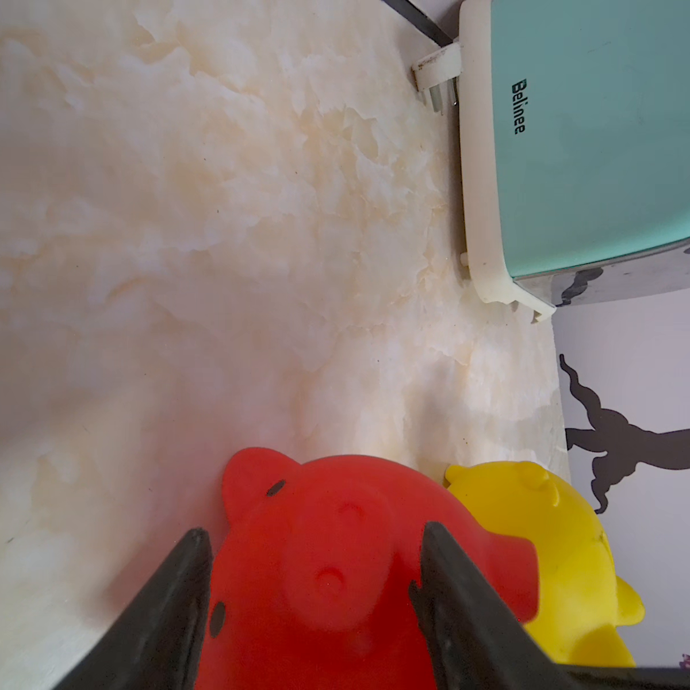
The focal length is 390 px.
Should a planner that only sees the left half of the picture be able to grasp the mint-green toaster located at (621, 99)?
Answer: No.
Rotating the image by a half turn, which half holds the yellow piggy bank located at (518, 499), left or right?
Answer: Left.
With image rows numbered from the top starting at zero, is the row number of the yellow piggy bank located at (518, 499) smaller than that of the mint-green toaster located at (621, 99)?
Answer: No.
